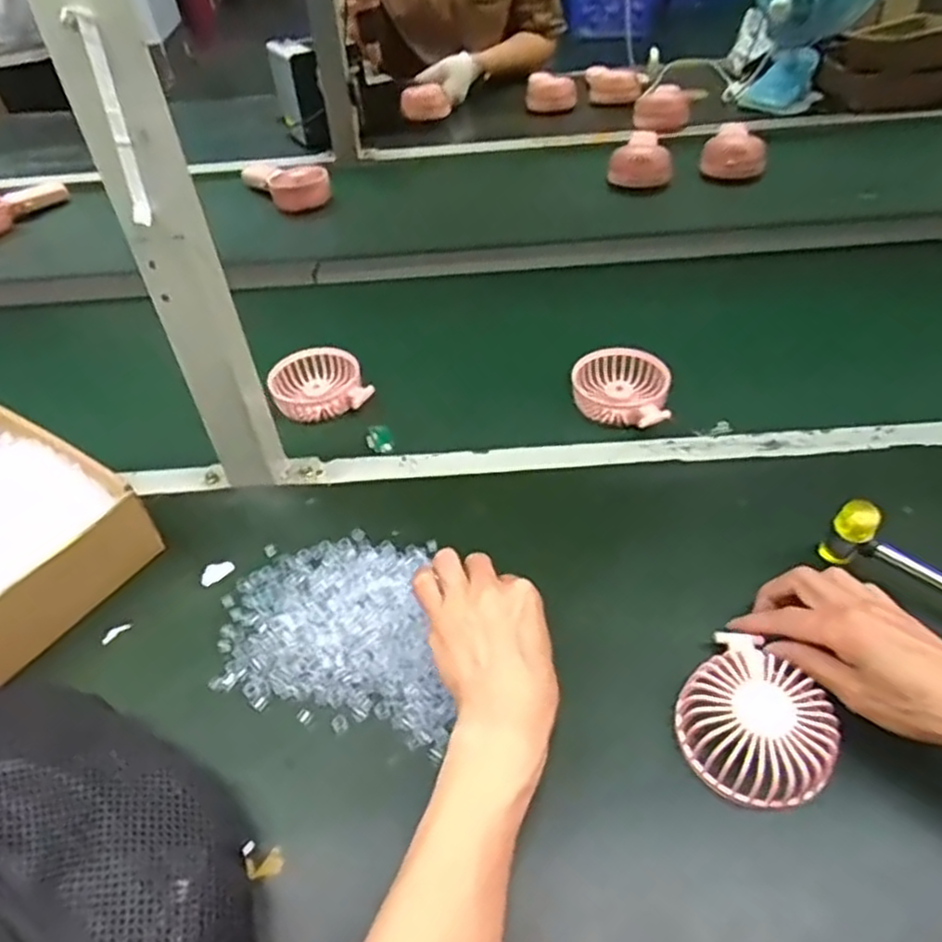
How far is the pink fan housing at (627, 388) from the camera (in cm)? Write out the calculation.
Endpoints: (571, 386), (670, 386)
True size ~ 9.6 cm
Size in pixels = 670 - 571 = 99 px
Focal length ~ 730 px
Distance from the camera = focal length * true size / size in pixels = 730 * 9.6 / 99 = 70.8 cm
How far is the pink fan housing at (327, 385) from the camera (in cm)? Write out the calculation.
Endpoints: (267, 387), (374, 387)
True size ~ 10.7 cm
Size in pixels = 374 - 267 = 107 px
Distance from the camera = focal length * true size / size in pixels = 730 * 10.7 / 107 = 73.0 cm
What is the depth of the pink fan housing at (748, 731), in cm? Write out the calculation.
Endpoints: (754, 635), (754, 808)
True size ~ 10.2 cm
Size in pixels = 808 - 635 = 173 px
Distance from the camera = focal length * true size / size in pixels = 730 * 10.2 / 173 = 43.0 cm
